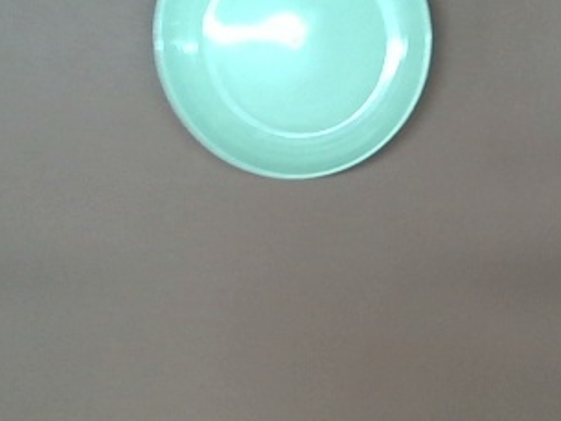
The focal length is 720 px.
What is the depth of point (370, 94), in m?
0.539
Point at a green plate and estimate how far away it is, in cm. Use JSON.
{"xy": [293, 13], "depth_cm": 53.0}
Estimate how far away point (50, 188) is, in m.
0.568
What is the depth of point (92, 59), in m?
0.547
